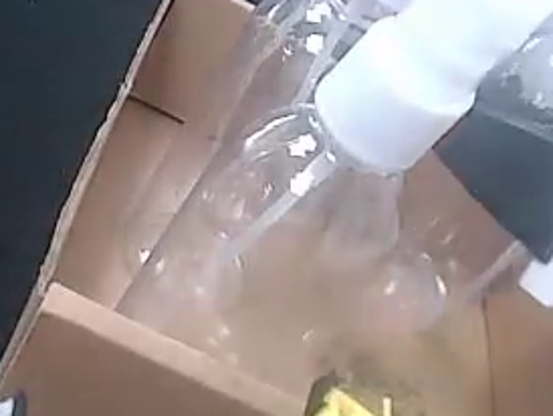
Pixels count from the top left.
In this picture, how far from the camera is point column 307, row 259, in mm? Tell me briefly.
Close to 194 mm.
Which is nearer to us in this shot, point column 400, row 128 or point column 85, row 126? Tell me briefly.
Looks like point column 400, row 128.
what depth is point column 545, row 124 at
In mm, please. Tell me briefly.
193 mm.
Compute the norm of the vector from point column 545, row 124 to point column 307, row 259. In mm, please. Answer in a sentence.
They're about 53 mm apart.
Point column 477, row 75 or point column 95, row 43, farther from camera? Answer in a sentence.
Point column 95, row 43 is more distant.
